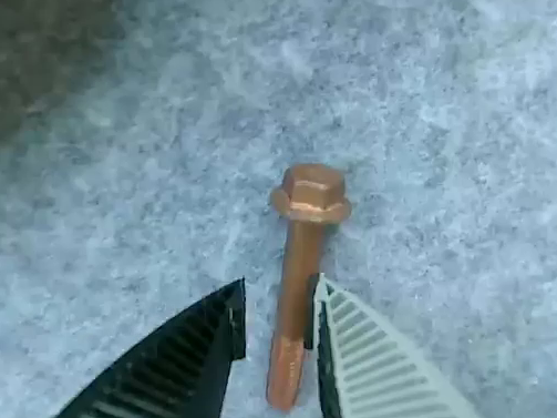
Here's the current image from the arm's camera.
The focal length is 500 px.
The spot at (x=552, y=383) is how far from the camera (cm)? Around 14.6 centimetres
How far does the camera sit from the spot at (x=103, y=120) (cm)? Around 11.4 centimetres
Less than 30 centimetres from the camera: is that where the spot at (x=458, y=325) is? Yes
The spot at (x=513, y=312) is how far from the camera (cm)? Around 13.7 centimetres
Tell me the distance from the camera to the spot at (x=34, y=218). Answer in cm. Around 12.4 centimetres
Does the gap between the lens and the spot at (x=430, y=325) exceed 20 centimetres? No
